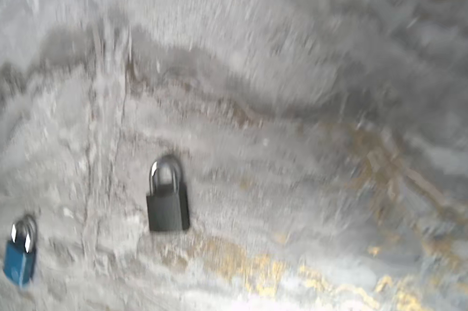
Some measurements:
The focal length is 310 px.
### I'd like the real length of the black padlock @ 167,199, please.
I'd guess 5.3 centimetres.

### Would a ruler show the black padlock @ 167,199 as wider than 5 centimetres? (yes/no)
no

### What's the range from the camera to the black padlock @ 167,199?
I'd say 22.0 centimetres.

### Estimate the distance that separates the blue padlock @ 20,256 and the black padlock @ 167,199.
approx 19.6 centimetres

